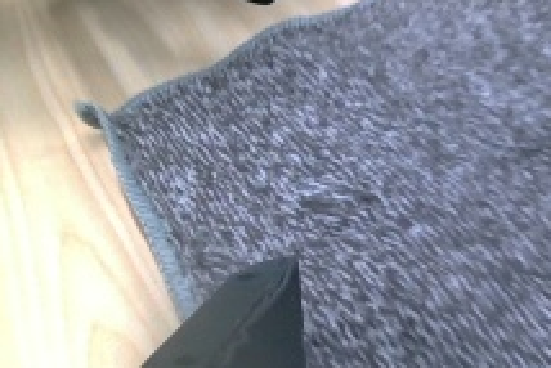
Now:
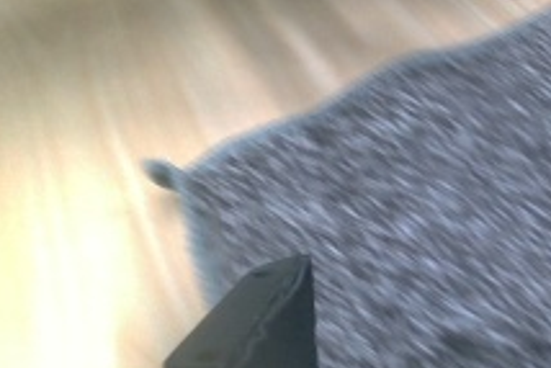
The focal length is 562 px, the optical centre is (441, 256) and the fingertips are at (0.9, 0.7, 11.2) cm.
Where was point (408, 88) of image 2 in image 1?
[282, 43]
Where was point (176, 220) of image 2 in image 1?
[104, 149]
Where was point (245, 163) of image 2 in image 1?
[156, 105]
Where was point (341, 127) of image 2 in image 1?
[232, 75]
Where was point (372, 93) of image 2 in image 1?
[256, 50]
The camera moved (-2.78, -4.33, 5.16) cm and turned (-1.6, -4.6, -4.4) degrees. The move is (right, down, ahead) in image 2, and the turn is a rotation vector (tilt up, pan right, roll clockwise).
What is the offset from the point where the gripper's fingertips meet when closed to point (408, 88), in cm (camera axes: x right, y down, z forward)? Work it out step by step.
Match in image 1: (282, 43)
Lens distortion: small
Corrected for the turn = (282, 43) rotated by (1.6, 4.6, 4.4) degrees = (345, 19)
Parallax in y = 19 − 88 = -69 px
Pixels from centre = 19 − 256 = -237 px
Depth = (focal length × move down − pixels from centre × move ahead) ÷ parallax = (562 × (-4.33) − (-237) × 5.16) ÷ (-69) = (-2433.46 − (-1222.92)) ÷ (-69) = -1210.54 ÷ (-69) = 17.5 cm
Right of the camera = (x − centre x) × depth ÷ focal length = (408 − 441) × 17.5 ÷ 562 = -1.0 cm
Down from the camera = (y − centre y) × depth ÷ focal length = (88 − 256) × 17.5 ÷ 562 = -5.2 cm
Offset = (right, down, depth) − fingertips = (-1.0, -5.2, 17.5) − (0.9, 0.7, 11.2) = (-1.9, -5.9, 6.3) cm
Between the fingers? no
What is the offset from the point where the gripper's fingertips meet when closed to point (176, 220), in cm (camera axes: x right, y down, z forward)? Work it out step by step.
Match in image 1: (104, 149)
Lens distortion: small
Corrected for the turn = (104, 149) rotated by (1.6, 4.6, 4.4) degrees = (170, 115)
Parallax in y = 115 − 220 = -105 px
Pixels from centre = 115 − 256 = -141 px
Depth = (focal length × move down − pixels from centre × move ahead) ÷ parallax = (562 × (-4.33) − (-141) × 5.16) ÷ (-105) = (-2433.46 − (-727.56)) ÷ (-105) = -1705.9 ÷ (-105) = 16.2 cm
Right of the camera = (x − centre x) × depth ÷ focal length = (176 − 441) × 16.2 ÷ 562 = -7.6 cm
Down from the camera = (y − centre y) × depth ÷ focal length = (220 − 256) × 16.2 ÷ 562 = -1.0 cm
Offset = (right, down, depth) − fingertips = (-7.6, -1.0, 16.2) − (0.9, 0.7, 11.2) = (-8.5, -1.7, 5.0) cm
Between the fingers? no
